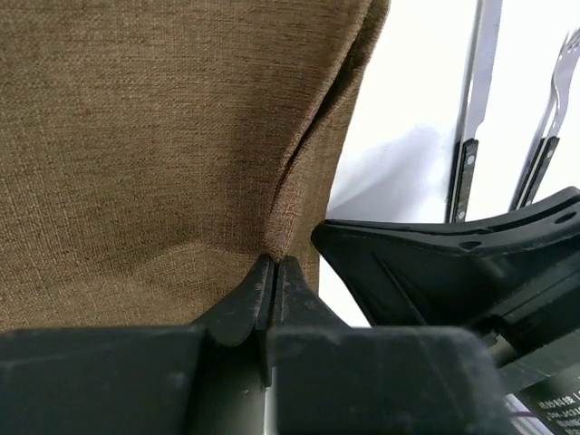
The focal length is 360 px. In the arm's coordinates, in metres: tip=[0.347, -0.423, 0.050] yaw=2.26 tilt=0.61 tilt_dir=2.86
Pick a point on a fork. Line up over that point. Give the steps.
Fork: at (545, 142)
Spot straight below the gripper: (267, 248)
Error right in the image: about 0.238 m
Error up in the image: about 0.003 m
Image right, in the arm's axes = (cos(yaw), sin(yaw)) = (cos(2.26), sin(2.26)) = (-0.636, 0.772)
Image up, in the arm's axes = (-sin(yaw), cos(yaw)) = (-0.772, -0.636)
Move = error right * image right + error up * image up = 0.238 * (-0.636, 0.772) + 0.003 * (-0.772, -0.636) = (-0.154, 0.182) m
Goal = tip + move = (0.347, -0.423) + (-0.154, 0.182) = (0.193, -0.241) m
Length of the move = sqrt((-0.154)^2 + 0.182^2) = 0.238 m
Lined up to begin with (within 0.02 m)? 0.238 >= 0.02, so no
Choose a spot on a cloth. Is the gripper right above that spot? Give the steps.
Cloth: at (174, 130)
Spot straight below the gripper: (267, 248)
Error right in the image: about -0.027 m
Error up in the image: about 0.053 m
Image right, in the arm's axes = (cos(yaw), sin(yaw)) = (cos(2.26), sin(2.26)) = (-0.636, 0.772)
Image up, in the arm's axes = (-sin(yaw), cos(yaw)) = (-0.772, -0.636)
Move = error right * image right + error up * image up = -0.027 * (-0.636, 0.772) + 0.053 * (-0.772, -0.636) = (-0.024, -0.055) m
Goal = tip + move = (0.347, -0.423) + (-0.024, -0.055) = (0.323, -0.478) m
Length of the move = sqrt((-0.024)^2 + (-0.055)^2) = 0.060 m
Lined up (within 0.02 m)? 0.060 >= 0.02, so no
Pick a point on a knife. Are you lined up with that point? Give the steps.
Knife: at (488, 15)
Spot straight below the gripper: (267, 248)
Error right in the image: about 0.135 m
Error up in the image: about 0.087 m
Image right, in the arm's axes = (cos(yaw), sin(yaw)) = (cos(2.26), sin(2.26)) = (-0.636, 0.772)
Image up, in the arm's axes = (-sin(yaw), cos(yaw)) = (-0.772, -0.636)
Move = error right * image right + error up * image up = 0.135 * (-0.636, 0.772) + 0.087 * (-0.772, -0.636) = (-0.153, 0.049) m
Goal = tip + move = (0.347, -0.423) + (-0.153, 0.049) = (0.194, -0.374) m
Length of the move = sqrt((-0.153)^2 + 0.049^2) = 0.161 m
Lined up (within 0.02 m)? 0.161 >= 0.02, so no
